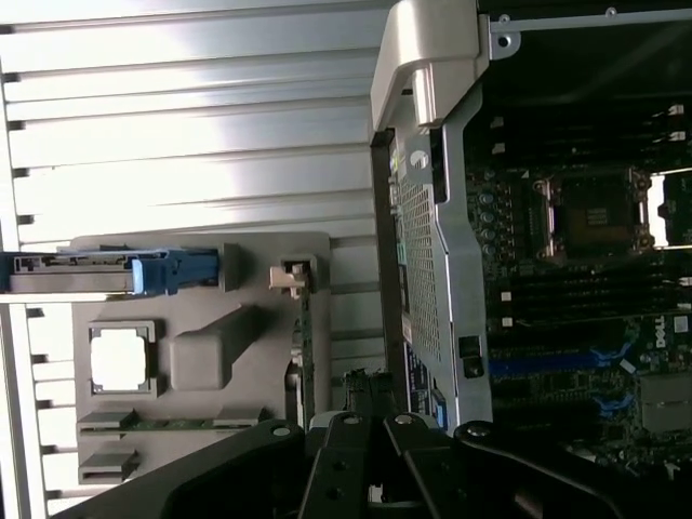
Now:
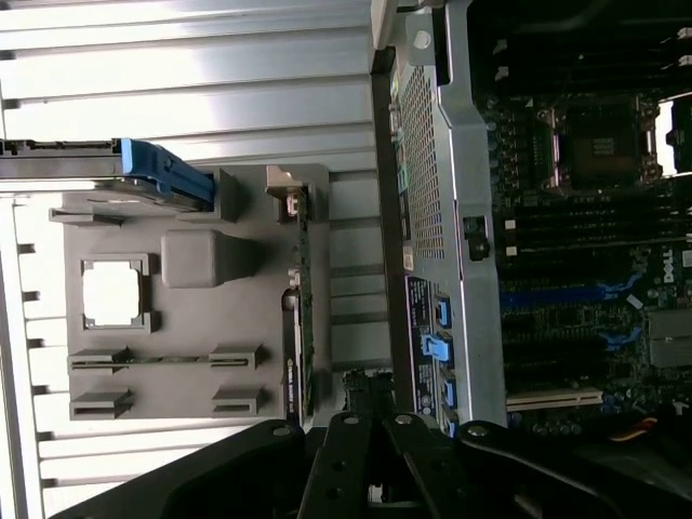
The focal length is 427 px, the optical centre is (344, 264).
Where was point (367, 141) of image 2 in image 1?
[366, 208]
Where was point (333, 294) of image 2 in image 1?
[334, 356]
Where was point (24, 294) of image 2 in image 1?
[33, 357]
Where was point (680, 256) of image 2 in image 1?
[672, 322]
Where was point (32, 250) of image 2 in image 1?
[41, 314]
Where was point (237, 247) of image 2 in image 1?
[240, 324]
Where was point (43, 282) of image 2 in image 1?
[52, 345]
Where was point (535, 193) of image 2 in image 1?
[531, 262]
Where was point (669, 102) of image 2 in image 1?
[661, 176]
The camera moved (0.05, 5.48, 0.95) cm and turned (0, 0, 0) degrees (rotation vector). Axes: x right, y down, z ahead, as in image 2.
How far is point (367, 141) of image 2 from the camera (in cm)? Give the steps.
In image 1: (366, 208)
Lens distortion: small
Without the rotation = (366, 208) rotated by (0, 0, 0) degrees = (366, 208)
Shift in y = 208 − 141 = 67 px
Pixels from centre = 208 − 264 = -56 px
Depth = (focal length × move down − pixels from centre × move ahead) ÷ shift = (427 × 5.48 − (-56) × 0.95) ÷ 67 = (2339.96 − (-53.2)) ÷ 67 = 2393.16 ÷ 67 = 35.7 cm
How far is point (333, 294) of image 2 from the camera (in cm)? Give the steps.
In image 1: (334, 356)
Lens distortion: small
Without the rotation = (334, 356) rotated by (0, 0, 0) degrees = (334, 356)
Shift in y = 356 − 294 = 62 px
Pixels from centre = 356 − 264 = 92 px
Depth = (focal length × move down − pixels from centre × move ahead) ÷ shift = (427 × 5.48 − 92 × 0.95) ÷ 62 = (2339.96 − 87.4) ÷ 62 = 2252.56 ÷ 62 = 36.3 cm
